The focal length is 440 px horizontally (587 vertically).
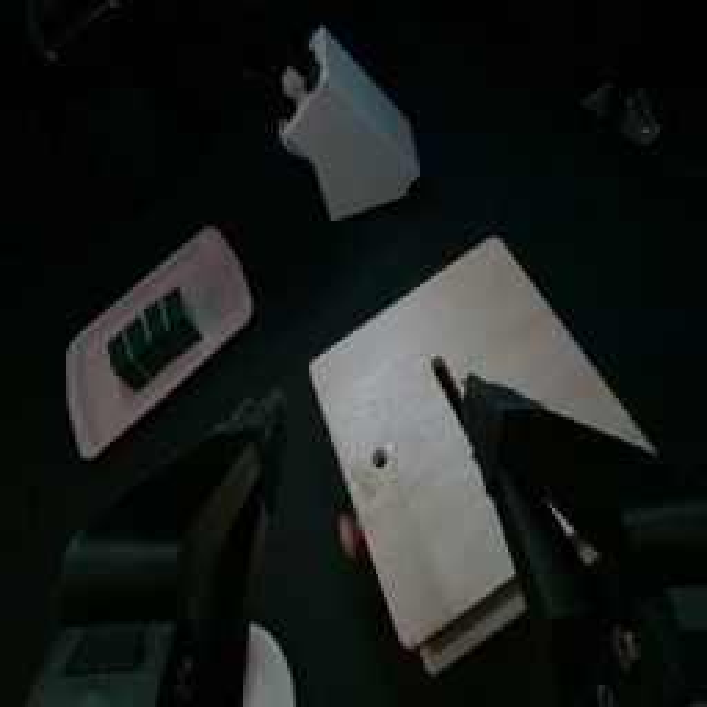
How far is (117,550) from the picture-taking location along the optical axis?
74 millimetres

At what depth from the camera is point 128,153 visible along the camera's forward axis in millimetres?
609

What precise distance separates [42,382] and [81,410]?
0.339ft

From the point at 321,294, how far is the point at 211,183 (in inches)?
10.25

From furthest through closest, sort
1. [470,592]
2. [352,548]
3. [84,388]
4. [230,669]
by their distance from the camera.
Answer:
[84,388]
[352,548]
[470,592]
[230,669]

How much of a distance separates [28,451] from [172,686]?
56.2 centimetres

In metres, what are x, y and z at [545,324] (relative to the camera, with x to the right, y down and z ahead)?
(0.117, -0.018, 0.265)

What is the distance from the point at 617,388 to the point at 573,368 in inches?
4.96

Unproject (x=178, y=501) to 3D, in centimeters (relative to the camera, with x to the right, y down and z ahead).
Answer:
(-3.5, 2.0, 8.5)

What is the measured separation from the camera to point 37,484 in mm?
479

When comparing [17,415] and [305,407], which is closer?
[305,407]

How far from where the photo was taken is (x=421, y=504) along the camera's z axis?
0.241 metres

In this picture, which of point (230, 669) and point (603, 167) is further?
point (603, 167)

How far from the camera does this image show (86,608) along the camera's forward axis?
7.2cm

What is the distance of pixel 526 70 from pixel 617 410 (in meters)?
0.406

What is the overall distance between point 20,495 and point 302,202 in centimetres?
40.8

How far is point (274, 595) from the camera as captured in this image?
355 millimetres

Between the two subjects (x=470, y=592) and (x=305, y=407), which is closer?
(x=470, y=592)

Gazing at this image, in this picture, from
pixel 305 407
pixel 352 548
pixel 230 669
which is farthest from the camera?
pixel 305 407

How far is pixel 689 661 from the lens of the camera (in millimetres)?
65

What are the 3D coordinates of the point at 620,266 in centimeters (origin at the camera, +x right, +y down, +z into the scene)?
(23.9, -6.5, 38.6)

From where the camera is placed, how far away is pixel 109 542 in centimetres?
7.5

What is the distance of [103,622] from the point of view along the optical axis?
7.2 centimetres
